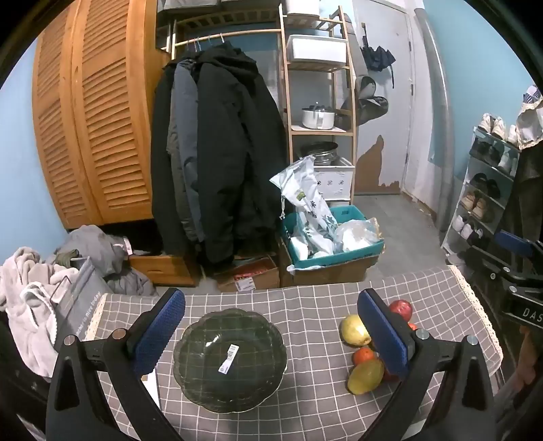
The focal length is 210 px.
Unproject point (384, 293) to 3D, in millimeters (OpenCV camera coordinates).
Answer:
(311, 176, 487)

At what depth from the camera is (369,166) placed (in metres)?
1.667

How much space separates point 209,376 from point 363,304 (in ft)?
1.360

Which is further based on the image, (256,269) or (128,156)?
(256,269)

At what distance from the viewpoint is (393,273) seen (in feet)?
3.293

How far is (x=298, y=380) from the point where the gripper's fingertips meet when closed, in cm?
32.4

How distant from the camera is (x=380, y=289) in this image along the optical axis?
495 millimetres

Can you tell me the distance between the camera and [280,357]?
0.354 metres

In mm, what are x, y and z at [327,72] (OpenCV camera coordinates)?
(302, -820, 834)

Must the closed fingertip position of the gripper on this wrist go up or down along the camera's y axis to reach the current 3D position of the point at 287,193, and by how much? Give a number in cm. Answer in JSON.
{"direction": "up", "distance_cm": 14.3}

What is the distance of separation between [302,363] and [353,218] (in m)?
0.688

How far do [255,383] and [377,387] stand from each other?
0.836ft

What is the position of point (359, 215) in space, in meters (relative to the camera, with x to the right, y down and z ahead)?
(0.385, -0.058, 0.841)

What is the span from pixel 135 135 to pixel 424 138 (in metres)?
2.070

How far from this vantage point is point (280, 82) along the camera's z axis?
884 millimetres

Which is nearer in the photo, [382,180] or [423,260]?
[423,260]

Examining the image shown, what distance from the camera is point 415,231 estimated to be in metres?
1.309

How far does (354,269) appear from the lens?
2.383ft

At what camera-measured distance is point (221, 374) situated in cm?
35.3

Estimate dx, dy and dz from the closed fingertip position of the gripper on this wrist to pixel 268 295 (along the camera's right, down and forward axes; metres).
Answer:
(-0.004, 0.133, 0.379)

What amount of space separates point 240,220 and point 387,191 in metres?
1.672

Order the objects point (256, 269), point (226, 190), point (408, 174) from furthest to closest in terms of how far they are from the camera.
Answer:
point (408, 174) > point (256, 269) > point (226, 190)

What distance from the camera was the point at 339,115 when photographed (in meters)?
0.875

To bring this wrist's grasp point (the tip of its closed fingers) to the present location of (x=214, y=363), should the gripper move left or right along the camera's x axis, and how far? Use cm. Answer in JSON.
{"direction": "left", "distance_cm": 12.2}

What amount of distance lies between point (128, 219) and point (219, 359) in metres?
0.704

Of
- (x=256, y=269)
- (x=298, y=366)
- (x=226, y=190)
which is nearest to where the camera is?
(x=298, y=366)

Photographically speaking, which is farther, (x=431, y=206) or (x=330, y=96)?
(x=431, y=206)
